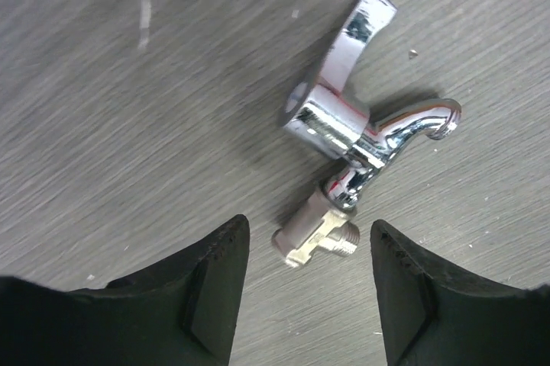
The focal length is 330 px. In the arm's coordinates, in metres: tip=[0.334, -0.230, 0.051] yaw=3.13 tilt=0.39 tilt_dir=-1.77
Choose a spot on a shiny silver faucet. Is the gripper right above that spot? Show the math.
Shiny silver faucet: at (325, 118)
Going straight down, the gripper lands at: (305, 201)
Gap right in the image ~ 0.008 m
Gap up in the image ~ 0.048 m
Image right, in the arm's axes = (cos(yaw), sin(yaw)) = (cos(3.13), sin(3.13)) = (-1.000, 0.012)
Image up, in the arm's axes = (-sin(yaw), cos(yaw)) = (-0.012, -1.000)
Move = gap right * image right + gap up * image up = 0.008 * (-1.000, 0.012) + 0.048 * (-0.012, -1.000) = (-0.009, -0.048) m
Goal = tip + move = (0.334, -0.230) + (-0.009, -0.048) = (0.325, -0.278) m
Distance to move = sqrt((-0.009)**2 + (-0.048)**2) = 0.049 m
Lined up (within 0.02 m)? 0.049 >= 0.02, so no
